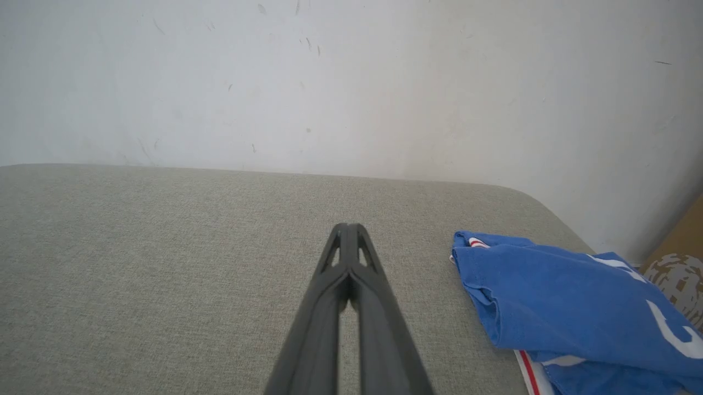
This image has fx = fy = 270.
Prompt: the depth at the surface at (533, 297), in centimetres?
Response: 23.0 centimetres

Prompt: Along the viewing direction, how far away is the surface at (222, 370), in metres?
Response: 0.193 metres

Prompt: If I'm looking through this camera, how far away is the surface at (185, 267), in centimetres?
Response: 26.2 centimetres

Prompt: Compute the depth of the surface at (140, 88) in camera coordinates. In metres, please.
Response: 0.542 metres

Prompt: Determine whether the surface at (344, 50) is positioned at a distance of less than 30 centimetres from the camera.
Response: nope

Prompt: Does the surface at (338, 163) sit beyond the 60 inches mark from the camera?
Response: nope

